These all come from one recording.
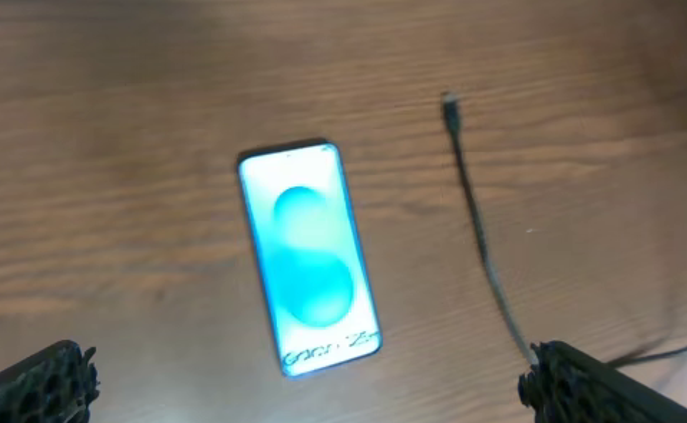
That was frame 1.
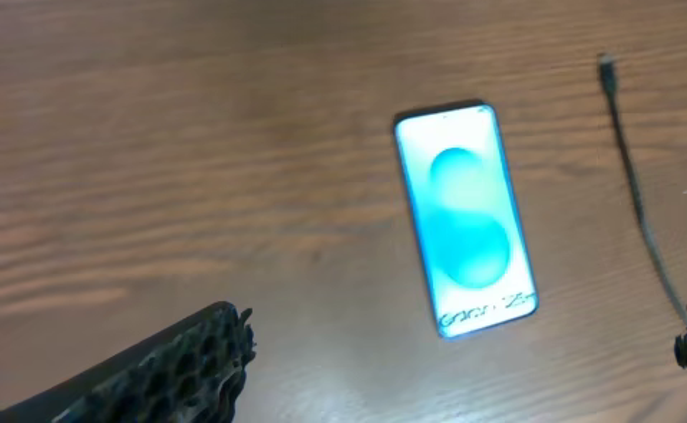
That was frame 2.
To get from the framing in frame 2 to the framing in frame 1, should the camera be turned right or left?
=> right
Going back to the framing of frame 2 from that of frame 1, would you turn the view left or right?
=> left
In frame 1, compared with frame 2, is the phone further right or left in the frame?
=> left
